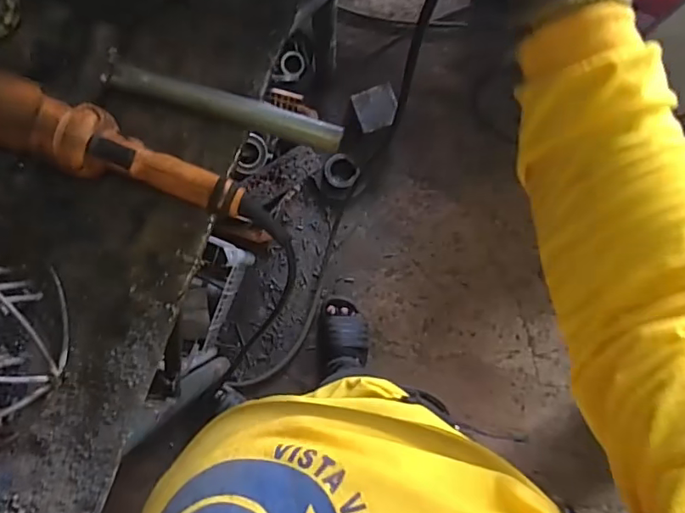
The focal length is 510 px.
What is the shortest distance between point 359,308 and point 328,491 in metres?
1.015

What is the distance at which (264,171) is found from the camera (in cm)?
111.5

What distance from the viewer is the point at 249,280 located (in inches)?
50.65

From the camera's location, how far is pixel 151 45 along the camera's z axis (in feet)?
1.425

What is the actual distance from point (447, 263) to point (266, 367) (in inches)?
20.68

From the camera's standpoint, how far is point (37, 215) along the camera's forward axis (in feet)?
1.420

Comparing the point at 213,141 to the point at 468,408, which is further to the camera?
the point at 468,408

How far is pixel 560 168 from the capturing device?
0.344 metres

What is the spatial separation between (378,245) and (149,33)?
0.932m

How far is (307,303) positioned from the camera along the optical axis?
1.303 m

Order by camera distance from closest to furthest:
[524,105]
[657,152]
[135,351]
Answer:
[657,152]
[524,105]
[135,351]

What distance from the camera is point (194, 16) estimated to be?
0.433 m

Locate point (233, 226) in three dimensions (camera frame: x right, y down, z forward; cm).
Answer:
(-26.0, -7.1, 117.4)

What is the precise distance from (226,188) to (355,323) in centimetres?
90.5

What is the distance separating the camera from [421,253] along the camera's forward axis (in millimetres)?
1326

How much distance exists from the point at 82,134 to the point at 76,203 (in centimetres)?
8.4

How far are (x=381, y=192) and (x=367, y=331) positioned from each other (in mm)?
345

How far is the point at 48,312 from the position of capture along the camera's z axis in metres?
0.421

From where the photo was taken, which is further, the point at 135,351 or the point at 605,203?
the point at 135,351

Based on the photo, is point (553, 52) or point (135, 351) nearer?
point (553, 52)

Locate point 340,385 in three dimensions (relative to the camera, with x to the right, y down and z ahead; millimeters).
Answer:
(-5, 139, 557)

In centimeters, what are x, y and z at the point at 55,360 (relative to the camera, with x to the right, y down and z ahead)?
(-25.0, 9.1, 40.9)

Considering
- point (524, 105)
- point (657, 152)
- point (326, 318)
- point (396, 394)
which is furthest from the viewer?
point (326, 318)
